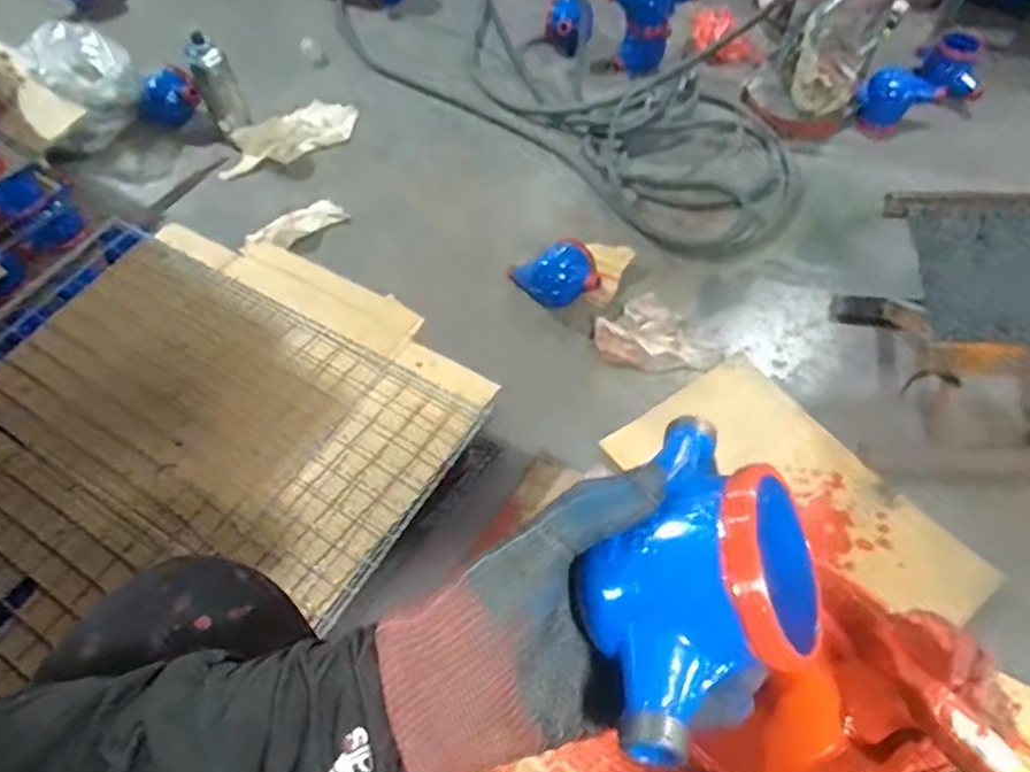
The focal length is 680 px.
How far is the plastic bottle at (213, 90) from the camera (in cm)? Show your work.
Endpoints: (194, 31), (237, 129)
Actual size ~ 18.4 cm
Size in the image = sqrt((237 - 194)**2 + (129 - 31)**2) = 107 px
Depth = focal length * actual size / size in the image = 680 * 18.4 / 107 = 116.9 cm
